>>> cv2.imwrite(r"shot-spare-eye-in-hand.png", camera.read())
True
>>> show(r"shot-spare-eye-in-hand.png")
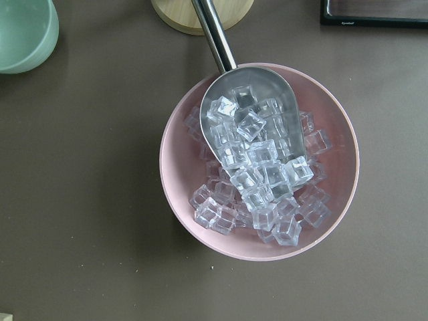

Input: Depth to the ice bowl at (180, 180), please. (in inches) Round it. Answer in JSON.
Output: {"answer_in": 14}
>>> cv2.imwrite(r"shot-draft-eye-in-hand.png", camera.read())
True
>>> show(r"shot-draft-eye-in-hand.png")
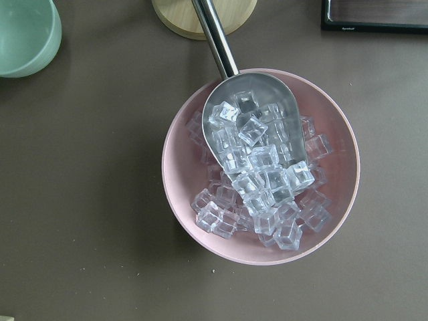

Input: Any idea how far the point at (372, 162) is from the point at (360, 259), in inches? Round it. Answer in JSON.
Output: {"answer_in": 5}
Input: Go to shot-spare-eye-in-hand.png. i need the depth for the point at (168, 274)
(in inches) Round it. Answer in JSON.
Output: {"answer_in": 16}
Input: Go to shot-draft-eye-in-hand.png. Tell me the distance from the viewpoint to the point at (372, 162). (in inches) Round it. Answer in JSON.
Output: {"answer_in": 16}
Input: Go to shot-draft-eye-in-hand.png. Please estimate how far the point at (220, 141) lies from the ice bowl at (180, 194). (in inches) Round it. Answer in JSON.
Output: {"answer_in": 3}
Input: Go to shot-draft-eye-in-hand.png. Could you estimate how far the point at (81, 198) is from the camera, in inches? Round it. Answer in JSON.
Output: {"answer_in": 16}
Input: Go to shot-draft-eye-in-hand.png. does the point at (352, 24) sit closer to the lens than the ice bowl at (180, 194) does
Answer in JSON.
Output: {"answer": false}
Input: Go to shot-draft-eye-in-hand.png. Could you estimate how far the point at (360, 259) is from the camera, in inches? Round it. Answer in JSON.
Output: {"answer_in": 15}
